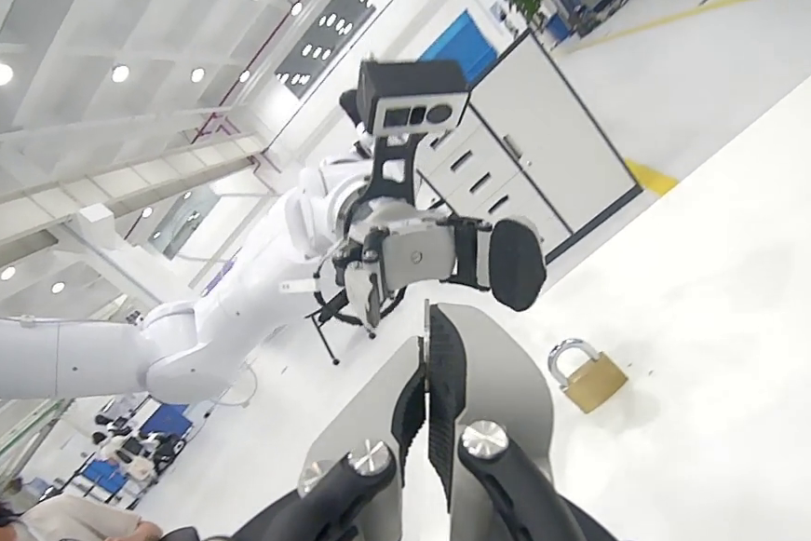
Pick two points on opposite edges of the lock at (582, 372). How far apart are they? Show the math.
Actual span ≈ 4.5 cm
Edge pixels: (563, 392), (603, 352)
Span in pixels = √((603 - 563)² + (392 - 352)²) = 57 px
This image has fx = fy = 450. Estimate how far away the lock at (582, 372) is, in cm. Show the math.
Depth = focal length × actual span / span in pixels = 450 × 4.5 / 57 = 35.5 cm
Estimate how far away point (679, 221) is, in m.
0.436
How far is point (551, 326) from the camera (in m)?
0.494
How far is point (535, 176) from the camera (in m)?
2.098
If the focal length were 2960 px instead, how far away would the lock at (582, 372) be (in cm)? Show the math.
Depth = focal length × actual span / span in pixels = 2960 × 4.5 / 57 = 233.7 cm
